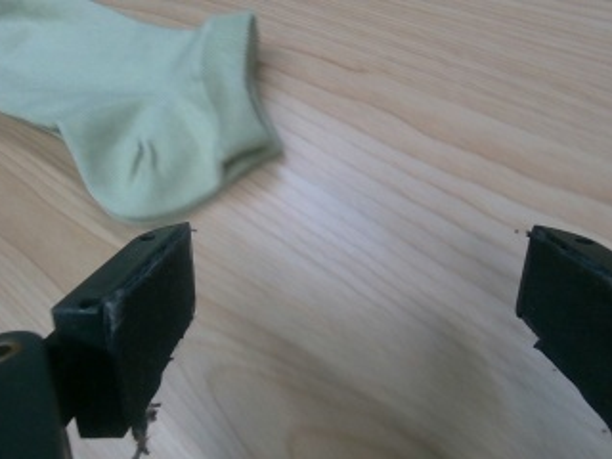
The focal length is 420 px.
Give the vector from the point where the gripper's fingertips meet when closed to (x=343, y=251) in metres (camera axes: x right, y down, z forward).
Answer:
(0.001, 0.001, 0.025)

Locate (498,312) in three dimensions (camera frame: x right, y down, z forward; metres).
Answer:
(0.057, 0.025, 0.121)

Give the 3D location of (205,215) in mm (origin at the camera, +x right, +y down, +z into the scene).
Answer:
(-36, -5, 152)

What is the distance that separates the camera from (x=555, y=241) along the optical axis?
0.081 metres

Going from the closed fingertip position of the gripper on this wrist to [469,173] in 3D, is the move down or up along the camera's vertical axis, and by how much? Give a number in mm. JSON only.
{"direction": "up", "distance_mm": 26}

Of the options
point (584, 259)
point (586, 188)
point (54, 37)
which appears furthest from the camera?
point (54, 37)

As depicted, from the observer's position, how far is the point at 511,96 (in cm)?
16.0

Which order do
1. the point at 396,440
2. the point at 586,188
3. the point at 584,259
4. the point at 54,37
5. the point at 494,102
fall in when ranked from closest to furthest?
the point at 584,259
the point at 396,440
the point at 586,188
the point at 494,102
the point at 54,37

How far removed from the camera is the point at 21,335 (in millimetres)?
65

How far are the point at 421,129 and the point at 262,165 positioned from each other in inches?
2.45

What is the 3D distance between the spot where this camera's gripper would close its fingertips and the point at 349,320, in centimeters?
2.5

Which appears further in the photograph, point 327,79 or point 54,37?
point 54,37

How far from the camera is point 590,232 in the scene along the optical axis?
129mm

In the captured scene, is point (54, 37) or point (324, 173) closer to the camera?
point (324, 173)

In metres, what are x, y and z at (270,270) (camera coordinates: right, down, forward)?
(-0.012, 0.014, 0.138)

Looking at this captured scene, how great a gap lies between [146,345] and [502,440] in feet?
0.301

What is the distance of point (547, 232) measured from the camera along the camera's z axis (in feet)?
0.275

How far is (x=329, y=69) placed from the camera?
0.593 ft

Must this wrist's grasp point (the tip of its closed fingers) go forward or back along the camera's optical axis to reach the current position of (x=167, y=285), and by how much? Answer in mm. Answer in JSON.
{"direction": "back", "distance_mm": 30}

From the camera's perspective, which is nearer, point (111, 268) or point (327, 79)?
point (111, 268)

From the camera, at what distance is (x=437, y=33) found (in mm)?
183

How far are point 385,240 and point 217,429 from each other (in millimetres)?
76

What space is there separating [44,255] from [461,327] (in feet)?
0.479

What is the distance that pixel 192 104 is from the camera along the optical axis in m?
0.166

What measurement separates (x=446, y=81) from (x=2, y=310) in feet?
0.610

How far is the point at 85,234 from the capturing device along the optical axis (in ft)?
0.510
